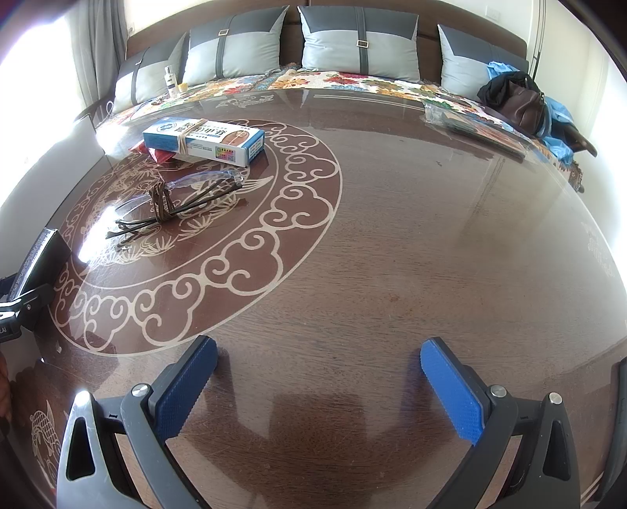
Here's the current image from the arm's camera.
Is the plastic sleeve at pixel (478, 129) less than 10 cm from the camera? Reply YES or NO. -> NO
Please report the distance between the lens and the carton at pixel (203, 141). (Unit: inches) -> 7.4
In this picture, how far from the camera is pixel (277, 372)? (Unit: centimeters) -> 10.7
